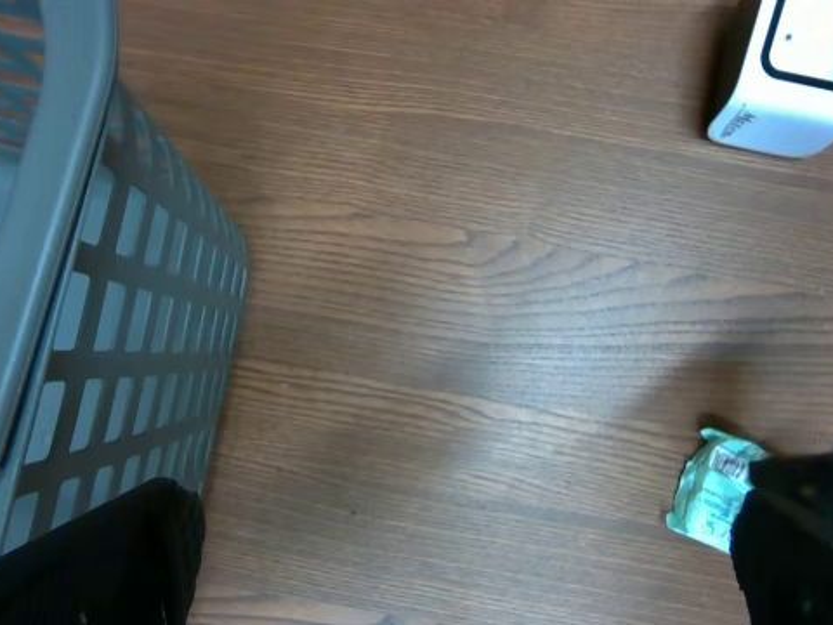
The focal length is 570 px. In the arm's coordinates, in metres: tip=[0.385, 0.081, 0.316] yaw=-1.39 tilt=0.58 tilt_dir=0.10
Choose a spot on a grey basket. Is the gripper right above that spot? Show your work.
Grey basket: pixel (56, 228)
Spot straight below the gripper: (440, 412)
Gap right in the picture ~ -0.097 m
Gap up in the picture ~ 0.058 m
Picture right, in the arm's axes = (cos(yaw), sin(yaw)) = (cos(-1.39), sin(-1.39)) = (0.180, -0.984)
Picture up, in the arm's axes = (-sin(yaw), cos(yaw)) = (0.984, 0.180)
Move = gap right * picture right + gap up * picture up = -0.097 * (0.180, -0.984) + 0.058 * (0.984, 0.180) = (0.040, 0.106) m
New position = tip + move = (0.385, 0.081) + (0.040, 0.106) = (0.425, 0.187) m
Length of the move = sqrt(0.040**2 + 0.106**2) = 0.113 m
Lined up (within 0.02 m)? 0.113 >= 0.02, so no
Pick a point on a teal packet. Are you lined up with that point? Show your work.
Teal packet: pixel (712, 488)
Spot straight below the gripper: (440, 412)
Gap right in the picture ~ 0.194 m
Gap up in the picture ~ -0.052 m
Picture right, in the arm's axes = (cos(yaw), sin(yaw)) = (cos(-1.39), sin(-1.39)) = (0.180, -0.984)
Picture up, in the arm's axes = (-sin(yaw), cos(yaw)) = (0.984, 0.180)
Move = gap right * picture right + gap up * picture up = 0.194 * (0.180, -0.984) + (-0.052) * (0.984, 0.180) = (-0.016, -0.200) m
New position = tip + move = (0.385, 0.081) + (-0.016, -0.200) = (0.369, -0.119) m
Length of the move = sqrt((-0.016)**2 + (-0.200)**2) = 0.201 m
Lined up (within 0.02 m)? 0.201 >= 0.02, so no
